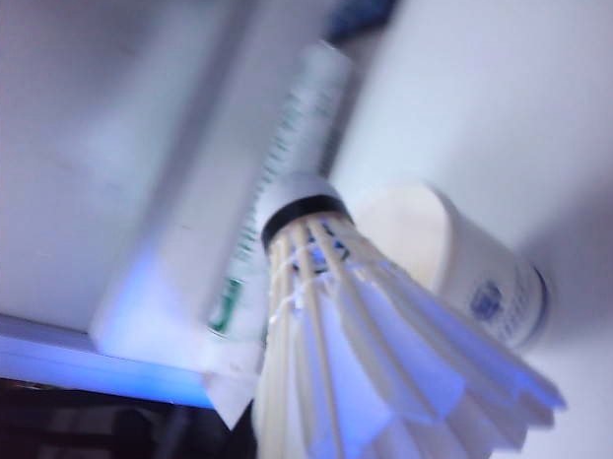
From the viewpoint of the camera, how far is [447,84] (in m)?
0.325

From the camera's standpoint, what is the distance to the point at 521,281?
0.187m

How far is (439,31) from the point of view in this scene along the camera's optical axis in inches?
13.99

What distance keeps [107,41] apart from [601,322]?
56.0 centimetres

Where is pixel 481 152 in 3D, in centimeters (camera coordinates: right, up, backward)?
(10.9, 4.8, -27.7)

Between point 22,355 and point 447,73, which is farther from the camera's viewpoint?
point 22,355

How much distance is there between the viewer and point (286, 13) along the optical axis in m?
0.615

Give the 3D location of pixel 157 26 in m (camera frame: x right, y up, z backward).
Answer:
(-0.182, 0.249, -0.554)

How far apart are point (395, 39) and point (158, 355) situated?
458 mm

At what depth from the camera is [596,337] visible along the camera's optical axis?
190 mm

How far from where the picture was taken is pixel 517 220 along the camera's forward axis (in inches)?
9.46

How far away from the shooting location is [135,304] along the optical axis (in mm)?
551

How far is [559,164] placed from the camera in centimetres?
23.1

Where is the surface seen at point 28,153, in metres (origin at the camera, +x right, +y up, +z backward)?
(-0.311, 0.085, -0.508)

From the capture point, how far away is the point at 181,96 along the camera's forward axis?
0.575 m

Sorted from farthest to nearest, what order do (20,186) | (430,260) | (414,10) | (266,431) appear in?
(20,186) > (414,10) > (430,260) > (266,431)

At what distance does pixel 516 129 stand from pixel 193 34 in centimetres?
45.2

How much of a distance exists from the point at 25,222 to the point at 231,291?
247 mm

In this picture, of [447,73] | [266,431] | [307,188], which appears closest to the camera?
[266,431]

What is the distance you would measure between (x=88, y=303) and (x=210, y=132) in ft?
0.852

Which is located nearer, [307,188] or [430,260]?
[307,188]

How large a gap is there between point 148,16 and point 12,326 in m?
0.394

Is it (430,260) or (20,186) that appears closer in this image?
(430,260)
